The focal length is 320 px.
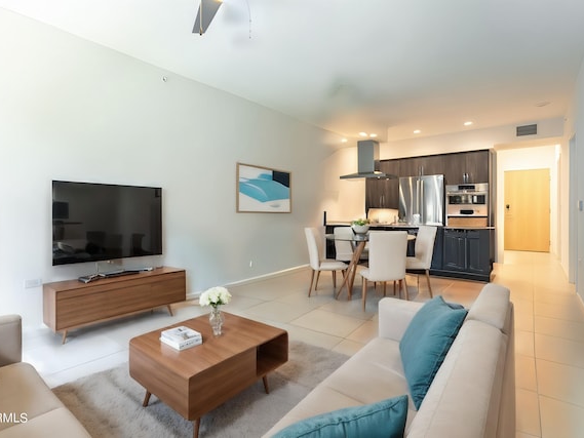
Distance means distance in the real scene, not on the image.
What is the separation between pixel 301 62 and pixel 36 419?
3999 millimetres

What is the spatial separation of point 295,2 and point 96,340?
11.8ft

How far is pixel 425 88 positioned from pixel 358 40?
183 centimetres

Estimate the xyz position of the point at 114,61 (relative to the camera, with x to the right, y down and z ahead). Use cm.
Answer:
(-203, -181, 360)

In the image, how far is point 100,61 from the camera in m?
3.48

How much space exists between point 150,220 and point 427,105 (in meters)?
4.75

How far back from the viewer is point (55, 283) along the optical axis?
308cm

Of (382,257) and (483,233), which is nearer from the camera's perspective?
(382,257)

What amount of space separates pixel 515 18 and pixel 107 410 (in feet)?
15.1

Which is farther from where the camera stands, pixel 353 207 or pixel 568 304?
pixel 353 207

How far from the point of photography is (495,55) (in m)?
3.82

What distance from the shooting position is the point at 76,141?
3.31 metres

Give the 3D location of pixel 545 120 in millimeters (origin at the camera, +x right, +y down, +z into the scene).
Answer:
(4902, -1909, 6364)

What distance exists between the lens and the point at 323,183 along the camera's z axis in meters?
7.09

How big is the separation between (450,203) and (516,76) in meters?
3.18

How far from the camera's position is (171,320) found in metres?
3.56

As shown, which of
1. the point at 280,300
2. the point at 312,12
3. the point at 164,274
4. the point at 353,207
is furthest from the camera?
the point at 353,207

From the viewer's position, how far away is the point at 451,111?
583cm

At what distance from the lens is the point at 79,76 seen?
10.9ft

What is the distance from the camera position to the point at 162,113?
13.3 feet

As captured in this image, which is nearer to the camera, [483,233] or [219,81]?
[219,81]

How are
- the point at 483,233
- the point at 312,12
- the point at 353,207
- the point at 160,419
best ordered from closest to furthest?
1. the point at 160,419
2. the point at 312,12
3. the point at 483,233
4. the point at 353,207

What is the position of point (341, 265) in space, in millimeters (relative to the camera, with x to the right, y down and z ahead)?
(701, 662, 4618)
